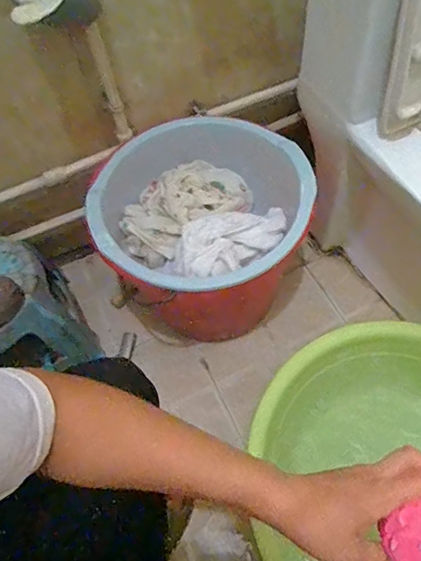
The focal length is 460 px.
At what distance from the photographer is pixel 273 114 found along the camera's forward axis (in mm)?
993

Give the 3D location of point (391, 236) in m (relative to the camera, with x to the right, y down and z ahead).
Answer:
(0.394, -0.098, 0.976)

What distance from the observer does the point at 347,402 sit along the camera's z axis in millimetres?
775

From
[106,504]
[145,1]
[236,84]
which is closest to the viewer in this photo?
[145,1]

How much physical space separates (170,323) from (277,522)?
2.085ft

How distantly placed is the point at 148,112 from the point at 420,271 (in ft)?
2.166

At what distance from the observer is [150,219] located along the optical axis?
789mm

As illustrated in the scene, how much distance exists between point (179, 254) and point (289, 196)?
0.819 feet

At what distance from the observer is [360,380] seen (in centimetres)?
77.3

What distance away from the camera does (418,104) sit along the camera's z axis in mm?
645

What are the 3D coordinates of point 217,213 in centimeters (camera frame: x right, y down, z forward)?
(1.4, -11.9, 79.4)

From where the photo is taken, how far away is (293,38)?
0.872 metres

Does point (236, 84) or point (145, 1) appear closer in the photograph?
point (145, 1)

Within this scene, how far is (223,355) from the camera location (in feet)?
3.125

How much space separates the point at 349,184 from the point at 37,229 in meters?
0.653

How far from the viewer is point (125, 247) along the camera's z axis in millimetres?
834

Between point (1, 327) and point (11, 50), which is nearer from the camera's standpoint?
point (11, 50)

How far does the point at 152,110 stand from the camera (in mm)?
860

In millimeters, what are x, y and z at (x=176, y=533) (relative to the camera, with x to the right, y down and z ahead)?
(-54, 406, 778)

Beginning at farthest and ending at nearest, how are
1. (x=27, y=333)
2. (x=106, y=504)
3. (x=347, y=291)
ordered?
1. (x=347, y=291)
2. (x=27, y=333)
3. (x=106, y=504)

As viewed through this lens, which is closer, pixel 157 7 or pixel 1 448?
pixel 1 448

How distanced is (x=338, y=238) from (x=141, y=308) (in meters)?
0.463

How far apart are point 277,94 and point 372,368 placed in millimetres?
588
